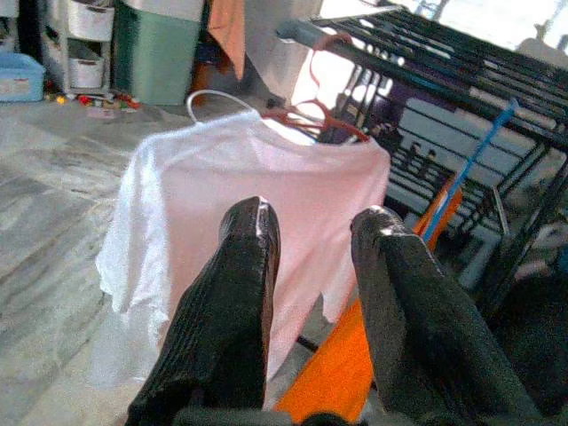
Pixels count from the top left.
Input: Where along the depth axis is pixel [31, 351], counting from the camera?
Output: Around 85.1 centimeters
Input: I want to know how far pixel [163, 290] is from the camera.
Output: Around 41.1 centimeters
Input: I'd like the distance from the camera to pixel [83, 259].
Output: Around 110.5 centimeters
